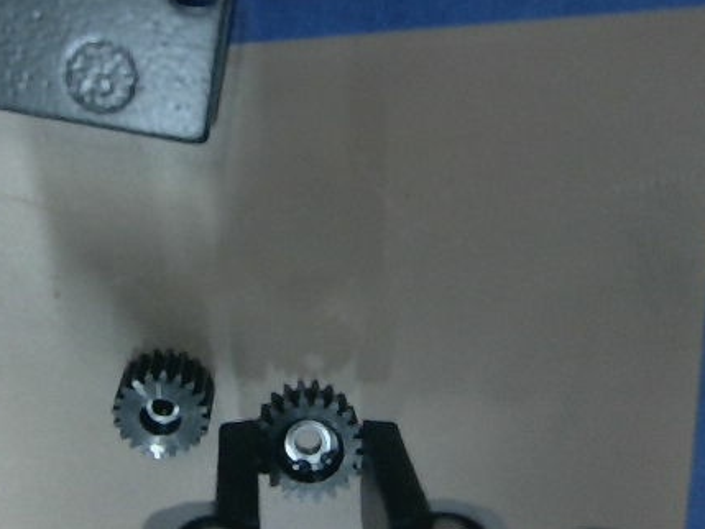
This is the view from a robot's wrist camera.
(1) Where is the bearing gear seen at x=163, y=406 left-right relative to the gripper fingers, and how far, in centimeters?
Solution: Around 3.2 cm left.
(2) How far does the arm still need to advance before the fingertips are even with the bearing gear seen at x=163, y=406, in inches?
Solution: About 0.4 in, forward only.
